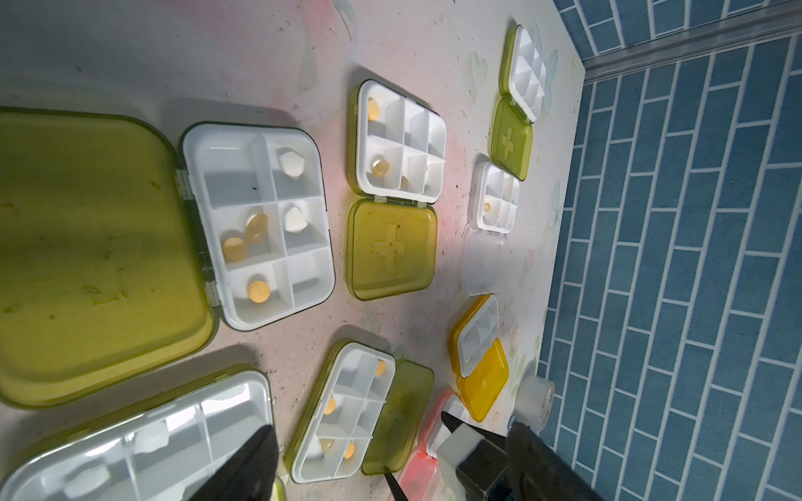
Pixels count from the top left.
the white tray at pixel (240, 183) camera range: 0.136 m
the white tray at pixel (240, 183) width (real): 0.062 m
